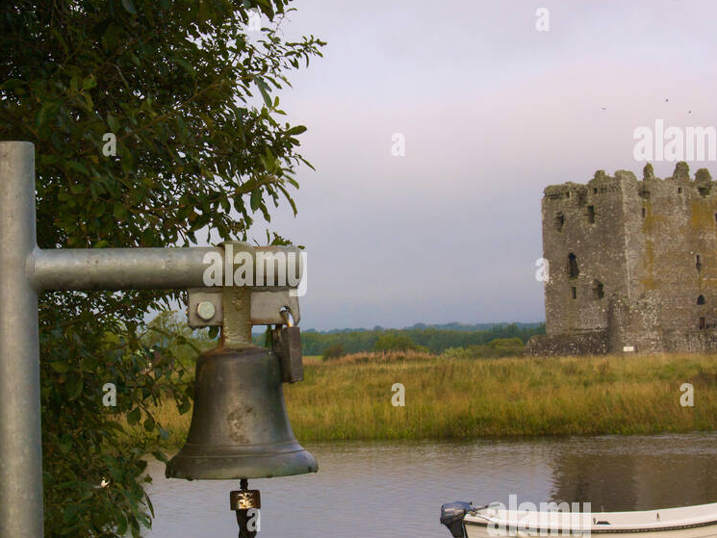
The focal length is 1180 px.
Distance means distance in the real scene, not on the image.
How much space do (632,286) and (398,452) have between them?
31896mm

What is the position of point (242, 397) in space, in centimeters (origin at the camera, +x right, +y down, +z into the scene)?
(-35, 38, 347)

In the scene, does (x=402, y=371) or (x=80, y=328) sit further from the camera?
(x=402, y=371)

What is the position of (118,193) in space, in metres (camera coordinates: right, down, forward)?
(-1.02, -0.32, 4.98)

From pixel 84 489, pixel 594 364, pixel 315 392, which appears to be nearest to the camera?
pixel 84 489

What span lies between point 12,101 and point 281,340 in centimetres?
278

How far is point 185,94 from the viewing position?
665 cm

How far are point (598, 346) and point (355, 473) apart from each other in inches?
1385

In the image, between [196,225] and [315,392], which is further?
[315,392]

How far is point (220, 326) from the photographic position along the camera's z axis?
3543 millimetres

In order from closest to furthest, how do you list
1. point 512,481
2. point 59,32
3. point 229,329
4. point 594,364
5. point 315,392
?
point 229,329, point 59,32, point 512,481, point 315,392, point 594,364

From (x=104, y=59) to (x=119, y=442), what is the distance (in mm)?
2093

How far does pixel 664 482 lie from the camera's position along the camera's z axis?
27.7m

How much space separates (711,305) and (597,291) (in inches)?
262

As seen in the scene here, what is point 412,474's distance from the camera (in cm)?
2881

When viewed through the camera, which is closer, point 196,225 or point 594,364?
point 196,225

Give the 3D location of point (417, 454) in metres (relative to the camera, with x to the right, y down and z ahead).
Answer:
(1.59, 5.05, 32.15)

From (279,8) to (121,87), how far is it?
1.40 metres

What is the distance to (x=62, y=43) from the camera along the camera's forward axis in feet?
19.1

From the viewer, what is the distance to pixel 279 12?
7304 millimetres

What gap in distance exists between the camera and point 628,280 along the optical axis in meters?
61.0

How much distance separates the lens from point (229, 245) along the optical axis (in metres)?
3.19

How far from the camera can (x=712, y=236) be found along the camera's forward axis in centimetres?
6422
